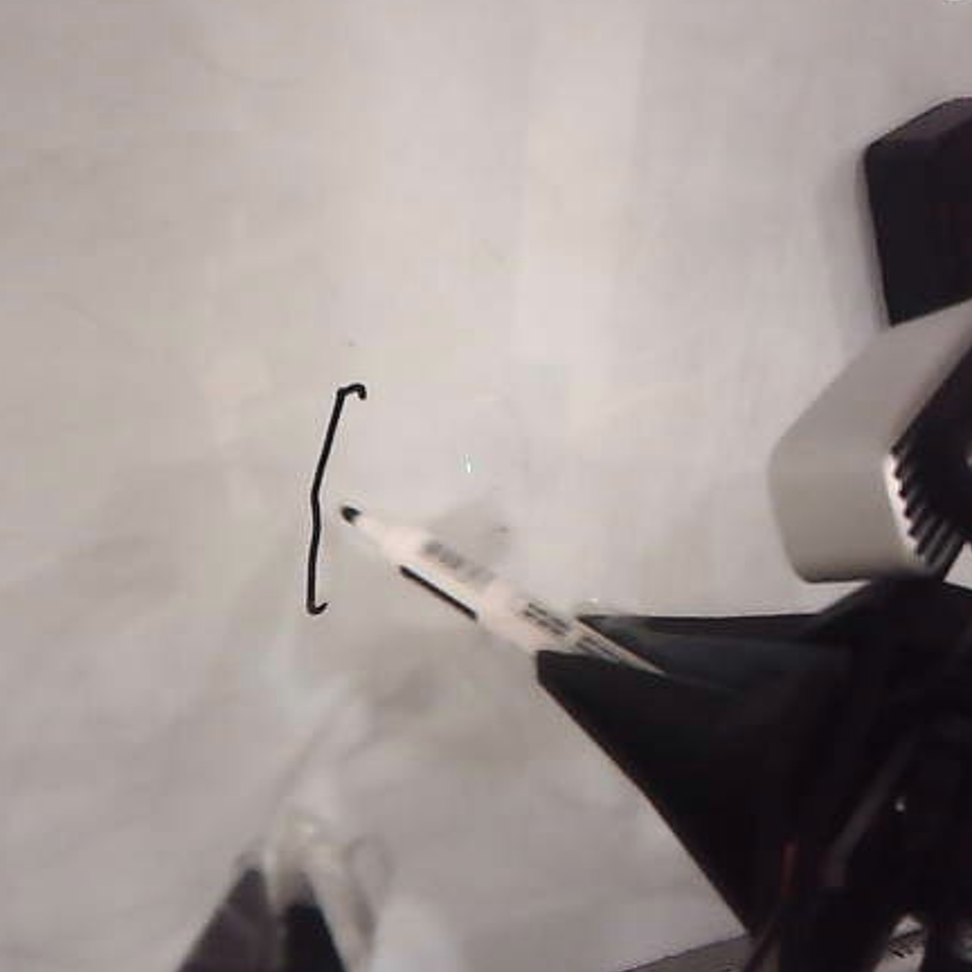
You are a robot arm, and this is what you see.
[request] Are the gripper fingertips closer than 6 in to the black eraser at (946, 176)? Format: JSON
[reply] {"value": false}
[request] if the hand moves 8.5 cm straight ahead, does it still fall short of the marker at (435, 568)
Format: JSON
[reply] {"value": true}
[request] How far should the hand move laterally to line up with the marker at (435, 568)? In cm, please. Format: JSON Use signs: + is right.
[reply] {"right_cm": 2.7}
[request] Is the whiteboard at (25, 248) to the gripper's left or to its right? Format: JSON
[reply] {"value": "left"}
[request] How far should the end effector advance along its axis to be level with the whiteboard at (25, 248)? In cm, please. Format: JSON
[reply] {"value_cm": 19.9}
